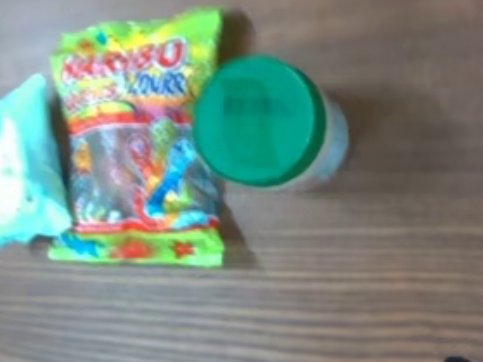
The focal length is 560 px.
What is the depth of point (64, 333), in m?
0.434
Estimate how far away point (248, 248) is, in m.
0.367
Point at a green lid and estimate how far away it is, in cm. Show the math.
Location: (258, 108)
Edges: (194, 121), (324, 121)
Size in pixels = 324 - 194 = 130 px
True size ≈ 6.6 cm
Depth = focal length × true size / size in pixels = 560 × 6.6 / 130 = 28.4 cm
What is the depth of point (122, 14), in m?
0.428
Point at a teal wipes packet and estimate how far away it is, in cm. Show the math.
Location: (19, 158)
Edges: (5, 96), (31, 237)
Size in pixels = √((31 - 5)² + (237 - 96)²) = 143 px
True size ≈ 11.4 cm
Depth = focal length × true size / size in pixels = 560 × 11.4 / 143 = 44.6 cm
